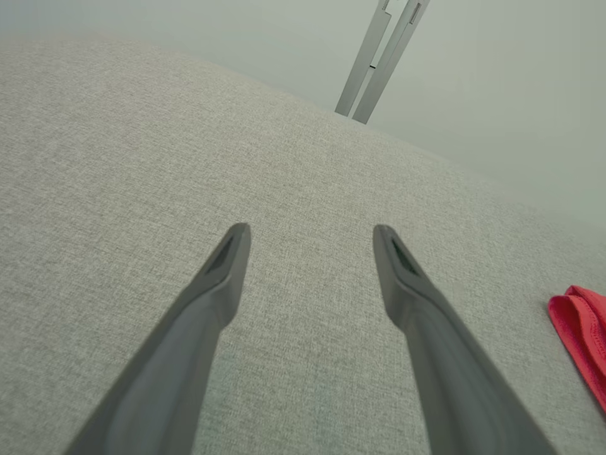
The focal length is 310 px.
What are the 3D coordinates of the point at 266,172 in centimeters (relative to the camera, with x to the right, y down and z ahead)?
(-2.9, -4.5, 24.8)

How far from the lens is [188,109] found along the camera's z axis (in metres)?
0.28

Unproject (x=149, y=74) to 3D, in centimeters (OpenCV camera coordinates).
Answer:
(-15.8, -15.9, 30.8)

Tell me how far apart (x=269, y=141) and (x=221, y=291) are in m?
0.22

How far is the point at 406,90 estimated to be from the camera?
63.3 cm

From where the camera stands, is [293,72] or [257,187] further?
[293,72]

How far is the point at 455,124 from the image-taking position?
0.66m

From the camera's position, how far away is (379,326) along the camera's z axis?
7.33 inches

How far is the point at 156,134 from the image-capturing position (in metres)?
0.24

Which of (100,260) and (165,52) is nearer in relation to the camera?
(100,260)

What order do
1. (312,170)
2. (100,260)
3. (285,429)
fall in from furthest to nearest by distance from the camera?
(312,170), (100,260), (285,429)

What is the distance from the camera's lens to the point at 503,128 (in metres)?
0.65

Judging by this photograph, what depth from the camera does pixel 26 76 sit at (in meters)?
0.25

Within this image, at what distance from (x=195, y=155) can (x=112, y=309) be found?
0.431 feet

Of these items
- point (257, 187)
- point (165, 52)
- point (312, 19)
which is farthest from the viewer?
point (312, 19)

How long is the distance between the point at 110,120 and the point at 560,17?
28.35 inches

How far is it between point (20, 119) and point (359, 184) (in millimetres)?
268

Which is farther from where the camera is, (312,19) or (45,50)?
(312,19)

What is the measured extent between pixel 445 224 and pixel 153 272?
240 mm

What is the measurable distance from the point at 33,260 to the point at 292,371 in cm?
14.2

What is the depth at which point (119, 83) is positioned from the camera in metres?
0.28

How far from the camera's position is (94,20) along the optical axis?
2.012 feet

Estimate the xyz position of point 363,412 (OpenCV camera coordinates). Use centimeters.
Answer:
(3.0, 9.2, 15.4)
